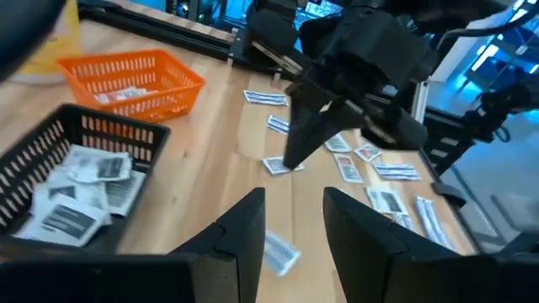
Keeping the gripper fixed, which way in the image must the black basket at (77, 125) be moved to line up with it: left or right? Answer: right
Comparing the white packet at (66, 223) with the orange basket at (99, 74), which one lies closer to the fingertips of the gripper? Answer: white packet
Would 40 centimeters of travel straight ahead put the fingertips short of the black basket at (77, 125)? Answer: nope
